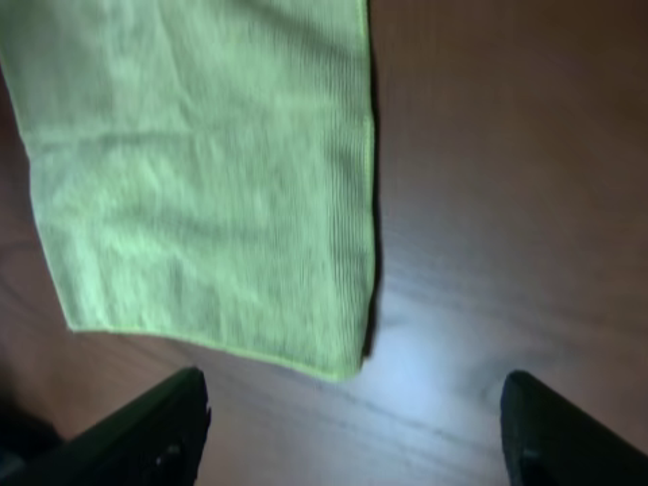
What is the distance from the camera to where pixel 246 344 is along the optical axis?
0.297 meters

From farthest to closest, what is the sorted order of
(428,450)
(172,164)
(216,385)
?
(216,385)
(172,164)
(428,450)

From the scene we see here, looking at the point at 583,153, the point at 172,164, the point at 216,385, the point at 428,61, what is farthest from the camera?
the point at 216,385

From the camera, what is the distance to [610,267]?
190 mm

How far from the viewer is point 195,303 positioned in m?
0.310

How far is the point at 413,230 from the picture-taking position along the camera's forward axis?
22.9cm

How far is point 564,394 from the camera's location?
0.210 metres

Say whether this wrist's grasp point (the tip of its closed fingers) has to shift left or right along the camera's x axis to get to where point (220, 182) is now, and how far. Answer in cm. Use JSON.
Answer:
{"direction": "left", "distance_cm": 7.0}

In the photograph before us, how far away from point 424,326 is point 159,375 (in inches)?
8.65

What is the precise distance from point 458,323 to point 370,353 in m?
0.056

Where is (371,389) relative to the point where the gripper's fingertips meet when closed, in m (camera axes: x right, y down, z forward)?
(0.023, 0.053, 0.165)

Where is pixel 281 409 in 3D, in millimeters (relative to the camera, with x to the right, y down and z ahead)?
(-28, 112, 296)

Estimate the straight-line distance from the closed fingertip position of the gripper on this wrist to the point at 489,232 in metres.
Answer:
0.144

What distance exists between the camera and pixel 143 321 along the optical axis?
0.337 m

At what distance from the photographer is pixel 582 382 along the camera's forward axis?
0.672 feet

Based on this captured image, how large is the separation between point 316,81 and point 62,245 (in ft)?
0.836

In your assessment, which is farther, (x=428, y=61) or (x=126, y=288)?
(x=126, y=288)

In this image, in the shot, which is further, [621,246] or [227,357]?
[227,357]

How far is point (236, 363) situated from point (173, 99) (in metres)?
0.180

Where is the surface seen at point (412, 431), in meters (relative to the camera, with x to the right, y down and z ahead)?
(0.052, 0.110, 0.253)

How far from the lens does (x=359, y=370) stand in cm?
25.8

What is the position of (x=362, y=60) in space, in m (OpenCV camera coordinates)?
(0.020, -0.094, 0.223)

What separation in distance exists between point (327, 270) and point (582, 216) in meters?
0.136

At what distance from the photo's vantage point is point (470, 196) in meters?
0.212

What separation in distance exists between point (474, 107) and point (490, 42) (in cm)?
2.9

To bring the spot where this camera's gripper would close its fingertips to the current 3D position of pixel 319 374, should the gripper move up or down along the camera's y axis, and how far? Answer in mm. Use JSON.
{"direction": "down", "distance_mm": 46}
